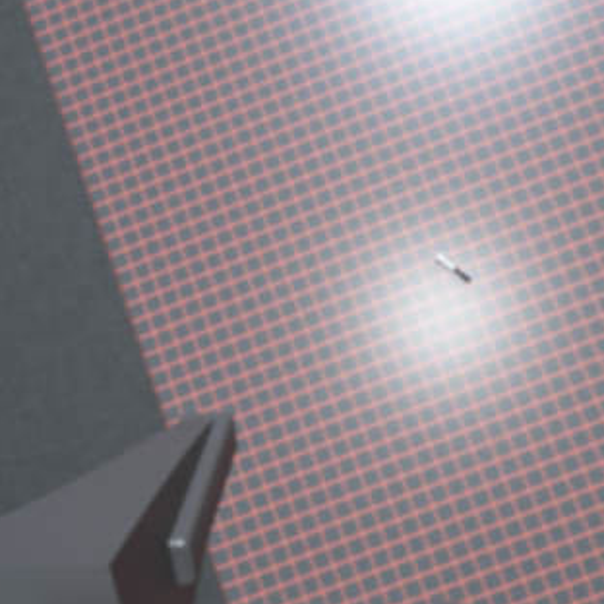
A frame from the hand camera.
Looking through the camera, the bolt at [452, 266] is about 317 mm away.
The real-world distance between the bolt at [452, 266] and the spot at pixel [310, 448] is approximately 106 mm.
The spot at pixel [326, 150] is at a depth of 336 mm.
The real-world distance between the spot at pixel [512, 593] and the spot at pixel [165, 217] is approximately 234 mm.
The spot at pixel [169, 28] sits 353 mm from the camera.
Judging by eye, the spot at pixel [165, 217] is 349 mm from the camera.
In this image, the depth of the spot at pixel [151, 62] is roughly 354 mm.
The spot at pixel [512, 593] is at a depth of 311 mm.
